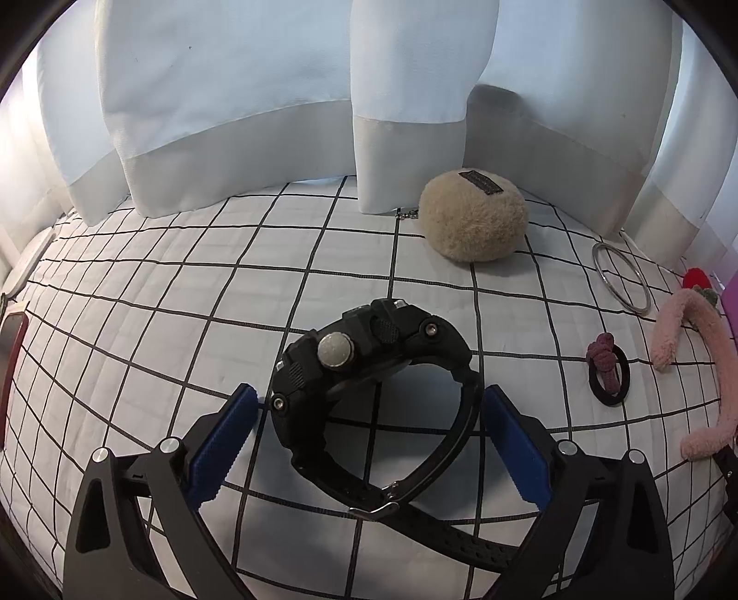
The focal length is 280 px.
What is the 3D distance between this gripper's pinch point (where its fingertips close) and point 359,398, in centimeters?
1.8

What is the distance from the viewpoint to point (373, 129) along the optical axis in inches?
5.45

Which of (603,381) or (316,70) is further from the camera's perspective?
(316,70)

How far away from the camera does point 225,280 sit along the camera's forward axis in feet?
0.493

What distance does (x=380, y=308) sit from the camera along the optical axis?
0.078 m

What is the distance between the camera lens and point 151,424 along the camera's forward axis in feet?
0.325

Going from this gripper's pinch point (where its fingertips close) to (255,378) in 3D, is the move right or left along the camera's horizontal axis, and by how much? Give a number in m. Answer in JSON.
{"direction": "left", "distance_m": 0.051}

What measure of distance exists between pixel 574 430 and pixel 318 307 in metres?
0.141

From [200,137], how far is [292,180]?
0.088 metres

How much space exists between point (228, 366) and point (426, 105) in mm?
172

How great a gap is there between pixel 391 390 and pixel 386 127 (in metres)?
0.138

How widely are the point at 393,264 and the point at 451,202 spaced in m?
0.047

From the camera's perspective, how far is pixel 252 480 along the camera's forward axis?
91 mm

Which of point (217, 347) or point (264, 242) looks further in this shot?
point (264, 242)

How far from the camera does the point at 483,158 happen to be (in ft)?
0.736

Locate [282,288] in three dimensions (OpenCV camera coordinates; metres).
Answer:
(-0.046, -0.011, 0.147)

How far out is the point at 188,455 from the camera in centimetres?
6.2

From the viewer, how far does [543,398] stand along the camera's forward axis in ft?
0.361

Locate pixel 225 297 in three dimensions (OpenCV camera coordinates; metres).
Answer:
(-0.080, -0.007, 0.143)

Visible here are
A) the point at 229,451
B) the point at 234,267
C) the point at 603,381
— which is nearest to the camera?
the point at 229,451

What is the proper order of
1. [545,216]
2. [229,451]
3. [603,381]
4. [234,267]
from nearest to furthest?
1. [229,451]
2. [603,381]
3. [234,267]
4. [545,216]

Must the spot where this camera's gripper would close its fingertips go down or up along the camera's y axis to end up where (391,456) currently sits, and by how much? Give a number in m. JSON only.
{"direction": "down", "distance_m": 0.022}

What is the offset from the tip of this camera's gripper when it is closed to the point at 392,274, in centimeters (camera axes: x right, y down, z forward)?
(1.3, -5.3, 2.2)

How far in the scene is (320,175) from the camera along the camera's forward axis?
211mm

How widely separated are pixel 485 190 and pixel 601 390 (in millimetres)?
125

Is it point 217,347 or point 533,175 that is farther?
point 533,175

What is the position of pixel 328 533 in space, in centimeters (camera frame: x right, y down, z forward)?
(-1.5, 8.4, 8.1)
